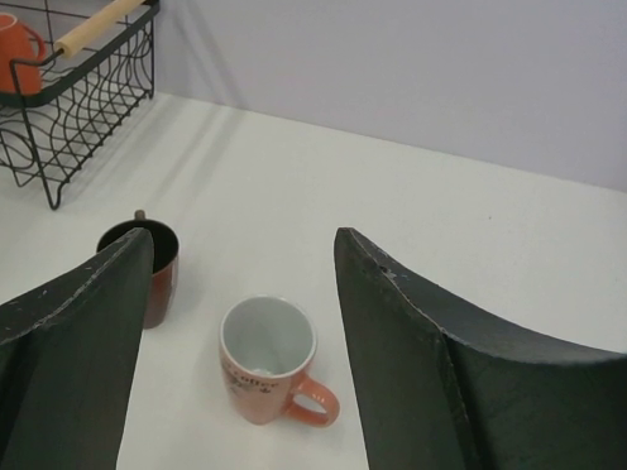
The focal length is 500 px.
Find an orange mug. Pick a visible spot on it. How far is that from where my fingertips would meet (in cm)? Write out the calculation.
Where the fingertips would meet: pixel (242, 238), depth ≈ 14.9 cm
Orange mug: pixel (268, 337), depth ≈ 39.0 cm
Forward = object depth - fingertip depth = 39.0 - 14.9 = 24.1 cm
Right of the fingertips ≈ 1.4 cm
Down from the fingertips ≈ 11.2 cm
Total distance = √(forward² + right² + down²) = √(24.1² + 1.4² + 11.2²) = 26.6 cm
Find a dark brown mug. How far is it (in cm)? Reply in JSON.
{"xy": [167, 243], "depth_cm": 42.8}
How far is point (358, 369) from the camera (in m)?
0.120
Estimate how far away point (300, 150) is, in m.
0.680
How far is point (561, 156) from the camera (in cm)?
64.8
